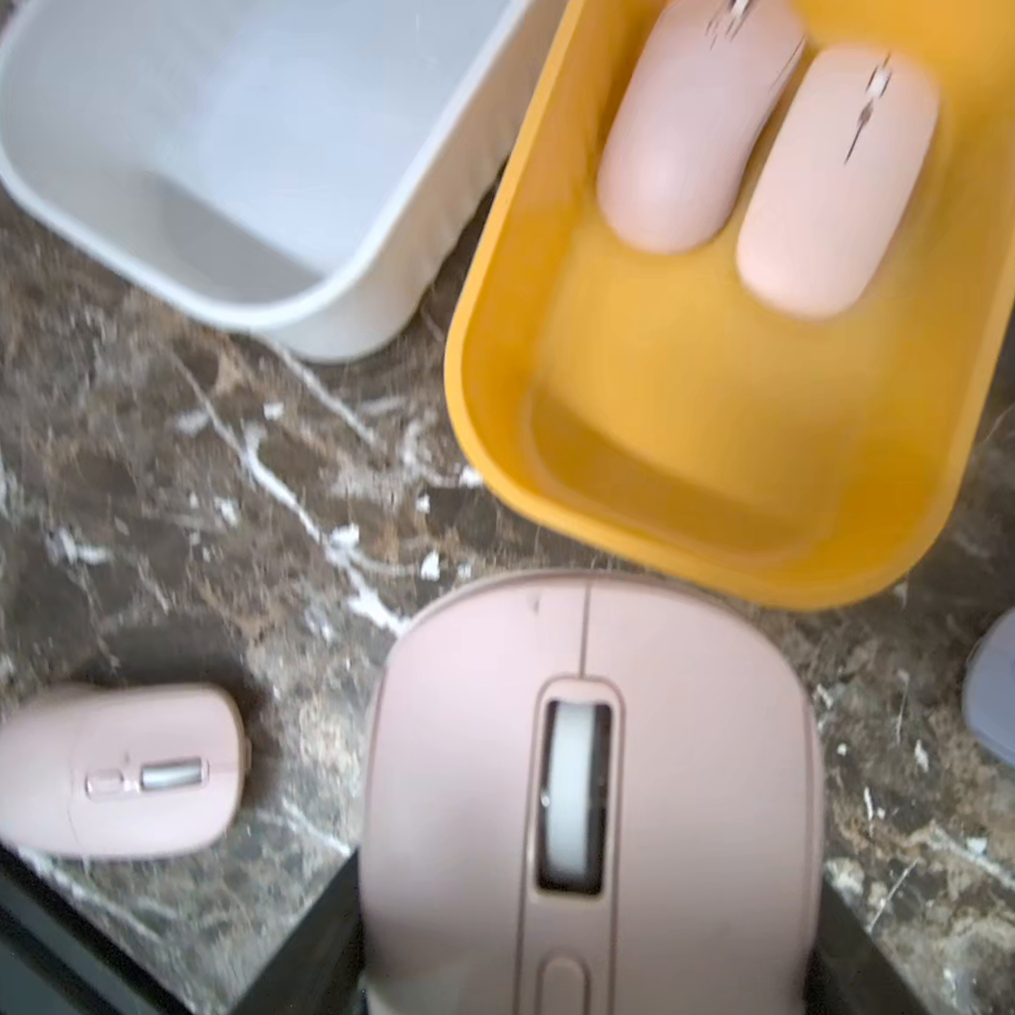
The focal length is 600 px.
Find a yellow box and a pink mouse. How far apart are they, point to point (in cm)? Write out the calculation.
Yellow box: at (745, 446), depth ≈ 25.0 cm
Pink mouse: at (721, 57), depth ≈ 22.9 cm
Difference across the image ≈ 13.7 cm
Depth difference = 25.0 - 22.9 = 2.1 cm
Total distance = √(difference across the image² + depth difference²) = √(13.7² + 2.1²) = 13.9 cm
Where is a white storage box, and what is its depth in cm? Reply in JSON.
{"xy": [265, 153], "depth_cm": 27.6}
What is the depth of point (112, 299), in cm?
27.4
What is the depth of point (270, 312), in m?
0.199
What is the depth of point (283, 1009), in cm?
6.4
